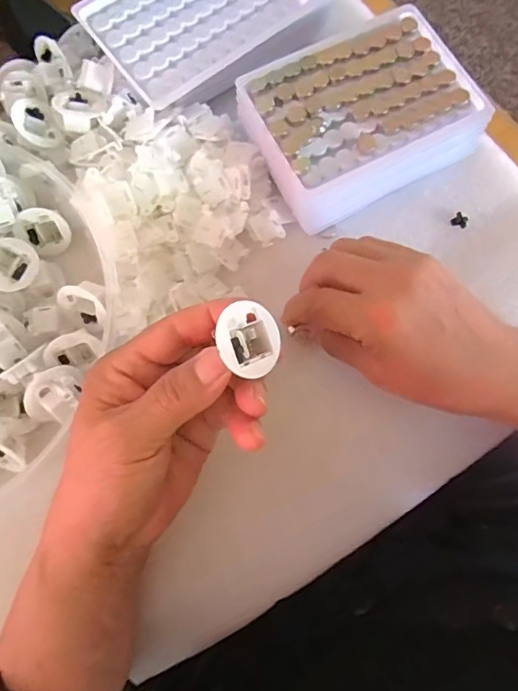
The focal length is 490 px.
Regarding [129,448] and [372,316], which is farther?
[372,316]

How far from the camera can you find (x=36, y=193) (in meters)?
0.32

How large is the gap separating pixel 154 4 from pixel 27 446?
289mm

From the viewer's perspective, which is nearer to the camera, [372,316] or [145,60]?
[372,316]

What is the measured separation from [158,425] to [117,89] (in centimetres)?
23.8

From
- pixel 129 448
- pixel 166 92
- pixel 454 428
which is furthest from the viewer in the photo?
pixel 166 92

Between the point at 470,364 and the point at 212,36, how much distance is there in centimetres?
25.9

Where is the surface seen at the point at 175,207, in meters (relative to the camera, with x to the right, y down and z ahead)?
(-0.052, -0.086, 0.309)

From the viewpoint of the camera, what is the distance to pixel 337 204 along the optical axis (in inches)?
12.10

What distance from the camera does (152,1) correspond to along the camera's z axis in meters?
0.32

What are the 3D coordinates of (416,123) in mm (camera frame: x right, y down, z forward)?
(95, -134, 294)

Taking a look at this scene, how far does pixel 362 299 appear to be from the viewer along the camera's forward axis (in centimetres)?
23.7

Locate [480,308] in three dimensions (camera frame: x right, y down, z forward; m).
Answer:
(0.114, -0.019, 0.252)

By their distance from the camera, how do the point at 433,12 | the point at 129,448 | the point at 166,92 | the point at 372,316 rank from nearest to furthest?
the point at 129,448, the point at 372,316, the point at 166,92, the point at 433,12

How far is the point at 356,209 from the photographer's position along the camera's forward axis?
0.32 meters

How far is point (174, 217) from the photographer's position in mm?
309

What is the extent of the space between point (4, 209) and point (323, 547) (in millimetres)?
271

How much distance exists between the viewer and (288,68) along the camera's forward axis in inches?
12.03

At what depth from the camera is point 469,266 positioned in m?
0.31

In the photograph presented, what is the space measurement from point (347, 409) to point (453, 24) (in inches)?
52.68

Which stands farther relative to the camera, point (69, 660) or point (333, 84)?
point (333, 84)

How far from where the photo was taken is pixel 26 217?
0.996 ft

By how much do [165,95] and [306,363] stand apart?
191mm
